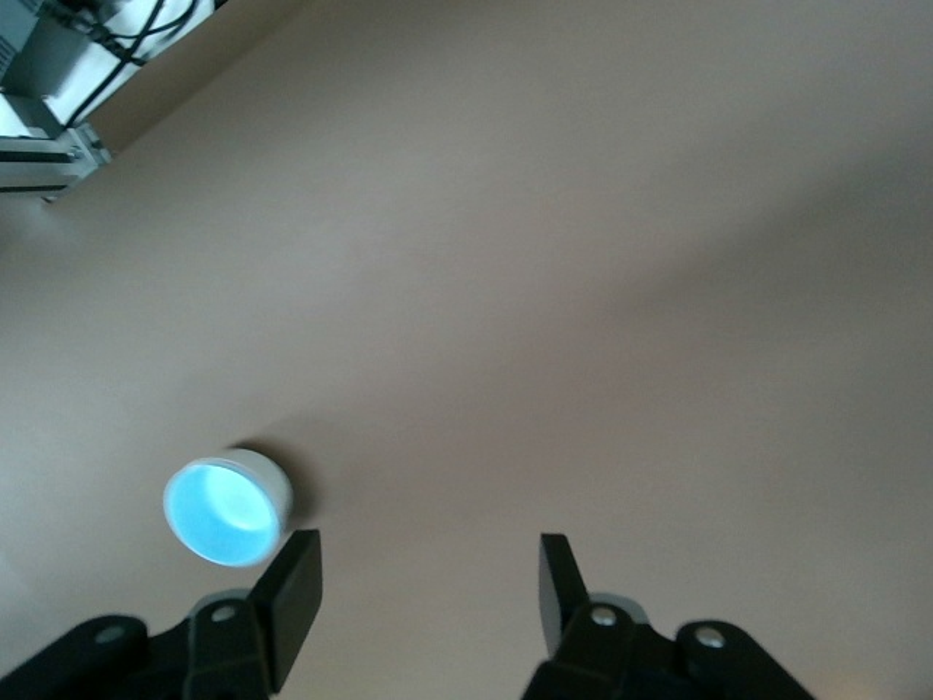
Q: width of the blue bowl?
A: 128 mm.
